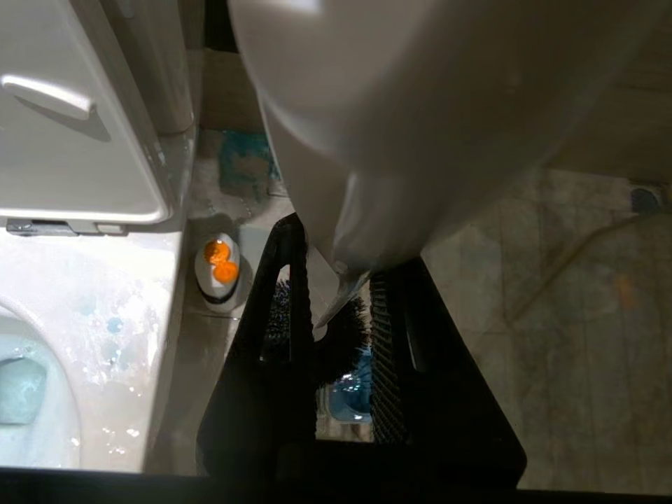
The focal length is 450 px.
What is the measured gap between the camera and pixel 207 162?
84.6 cm

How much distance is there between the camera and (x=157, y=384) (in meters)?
0.369

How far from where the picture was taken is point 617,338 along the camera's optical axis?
923 mm

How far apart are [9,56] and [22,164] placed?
0.102m

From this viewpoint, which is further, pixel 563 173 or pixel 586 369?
pixel 563 173

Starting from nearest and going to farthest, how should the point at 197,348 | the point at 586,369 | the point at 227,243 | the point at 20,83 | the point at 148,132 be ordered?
the point at 20,83 < the point at 148,132 < the point at 227,243 < the point at 197,348 < the point at 586,369

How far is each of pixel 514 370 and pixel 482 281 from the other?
0.564ft

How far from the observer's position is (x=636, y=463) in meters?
0.864

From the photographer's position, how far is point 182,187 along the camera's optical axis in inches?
15.73

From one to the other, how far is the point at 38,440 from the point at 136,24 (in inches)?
18.82

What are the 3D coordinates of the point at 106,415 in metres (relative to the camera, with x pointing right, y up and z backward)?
(-0.189, -0.134, -0.354)

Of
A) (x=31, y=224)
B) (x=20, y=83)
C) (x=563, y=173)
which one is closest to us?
(x=20, y=83)

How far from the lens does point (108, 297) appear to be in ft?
1.221

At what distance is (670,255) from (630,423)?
1.198 feet

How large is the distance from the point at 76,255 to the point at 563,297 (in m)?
0.866

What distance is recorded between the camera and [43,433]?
476 millimetres

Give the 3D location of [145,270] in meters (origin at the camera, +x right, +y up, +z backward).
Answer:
(-0.167, -0.016, -0.383)

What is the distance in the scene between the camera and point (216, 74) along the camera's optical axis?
68.7cm

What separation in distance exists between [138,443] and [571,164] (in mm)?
942

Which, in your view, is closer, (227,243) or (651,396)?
(227,243)

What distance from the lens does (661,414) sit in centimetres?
90.0

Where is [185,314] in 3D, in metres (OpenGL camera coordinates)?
(-0.264, -0.110, -0.773)

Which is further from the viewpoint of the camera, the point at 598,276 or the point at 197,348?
the point at 598,276
